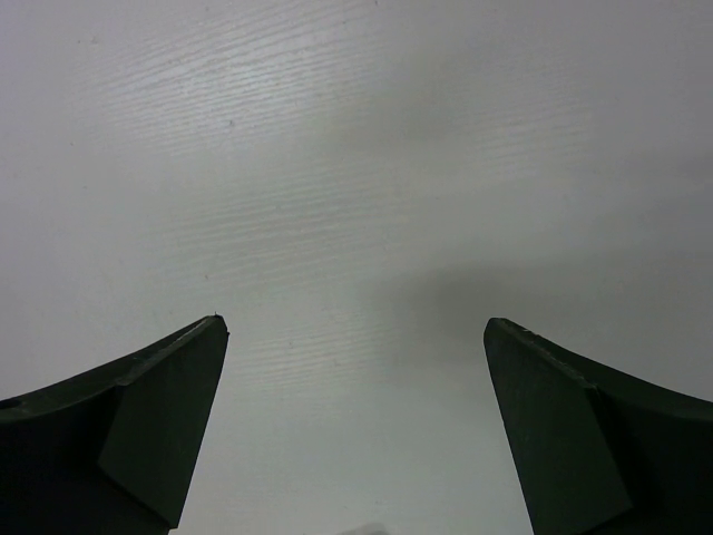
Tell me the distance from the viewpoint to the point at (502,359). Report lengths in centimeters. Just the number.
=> 13.0
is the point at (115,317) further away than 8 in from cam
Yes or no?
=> yes
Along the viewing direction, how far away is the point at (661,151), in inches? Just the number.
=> 7.8
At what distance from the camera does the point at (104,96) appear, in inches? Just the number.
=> 9.5
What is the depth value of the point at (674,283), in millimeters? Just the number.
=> 212
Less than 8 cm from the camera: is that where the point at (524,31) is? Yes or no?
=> no
